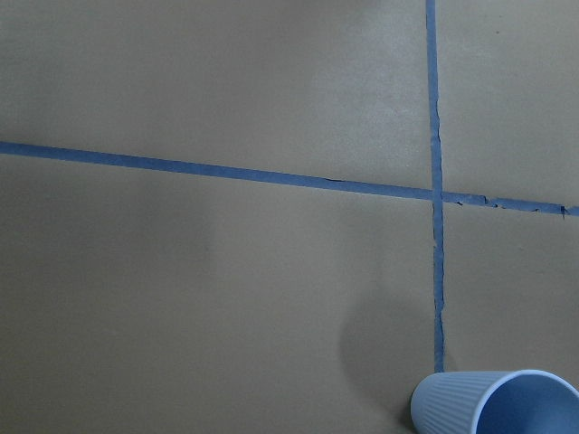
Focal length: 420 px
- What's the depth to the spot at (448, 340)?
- 35.3 centimeters.
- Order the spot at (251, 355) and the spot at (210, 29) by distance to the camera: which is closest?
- The spot at (251, 355).
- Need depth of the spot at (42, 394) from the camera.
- 30.0 centimeters.
